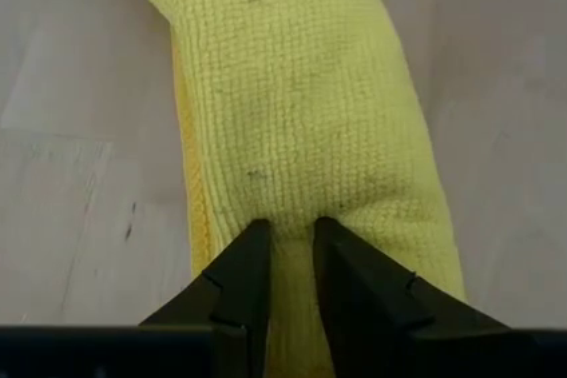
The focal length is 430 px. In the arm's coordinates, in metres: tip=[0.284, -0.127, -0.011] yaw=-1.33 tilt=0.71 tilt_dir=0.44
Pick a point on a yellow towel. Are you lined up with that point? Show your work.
Yellow towel: at (305, 136)
Going straight down, the gripper lands at: (288, 247)
Offset right in the picture ≈ 0.006 m
Offset up in the picture ≈ 0.022 m
Picture right, in the arm's axes = (cos(yaw), sin(yaw)) = (cos(-1.33), sin(-1.33)) = (0.238, -0.971)
Picture up, in the arm's axes = (-sin(yaw), cos(yaw)) = (0.971, 0.238)
Move = offset right × picture right + offset up × picture up = 0.006 × (0.238, -0.971) + 0.022 × (0.971, 0.238) = (0.023, -0.001) m
Goal = tip + move = (0.284, -0.127) + (0.023, -0.001) = (0.307, -0.128) m
Distance to move = √(0.023² + (-0.001)²) = 0.023 m
Lined up (within 0.02 m)? 0.023 ≥ 0.02, so no
